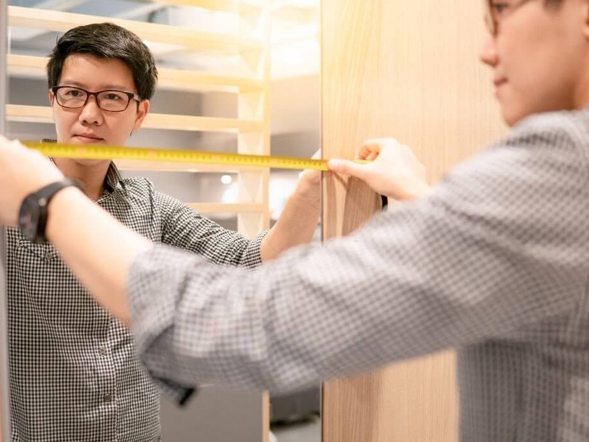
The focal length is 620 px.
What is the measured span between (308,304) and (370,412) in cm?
89

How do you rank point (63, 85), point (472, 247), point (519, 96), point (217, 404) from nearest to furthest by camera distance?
point (472, 247), point (519, 96), point (63, 85), point (217, 404)

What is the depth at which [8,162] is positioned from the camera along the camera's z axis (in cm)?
74

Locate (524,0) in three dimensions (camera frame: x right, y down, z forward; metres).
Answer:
(0.26, -0.25, 0.70)

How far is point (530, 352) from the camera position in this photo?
0.70 m

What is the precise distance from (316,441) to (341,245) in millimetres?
912

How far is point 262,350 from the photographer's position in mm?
628

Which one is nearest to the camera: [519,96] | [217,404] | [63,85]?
[519,96]

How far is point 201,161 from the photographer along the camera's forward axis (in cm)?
108

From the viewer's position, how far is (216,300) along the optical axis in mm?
662

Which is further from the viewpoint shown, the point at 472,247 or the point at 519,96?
the point at 519,96

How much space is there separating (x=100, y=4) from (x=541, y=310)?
95cm

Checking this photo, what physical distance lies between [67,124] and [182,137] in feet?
0.75

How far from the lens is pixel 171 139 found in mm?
1252

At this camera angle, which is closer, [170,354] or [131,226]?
[170,354]

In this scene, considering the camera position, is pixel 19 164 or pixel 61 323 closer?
pixel 19 164

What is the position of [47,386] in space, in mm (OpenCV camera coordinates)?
(-442, 296, 1120)

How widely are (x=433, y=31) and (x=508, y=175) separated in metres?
0.75

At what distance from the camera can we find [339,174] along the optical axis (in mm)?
1367

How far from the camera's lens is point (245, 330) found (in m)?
0.64

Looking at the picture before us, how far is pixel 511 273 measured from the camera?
604 mm

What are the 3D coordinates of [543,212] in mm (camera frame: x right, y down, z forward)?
(243, -8, 604)

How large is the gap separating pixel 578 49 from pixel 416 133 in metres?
0.65
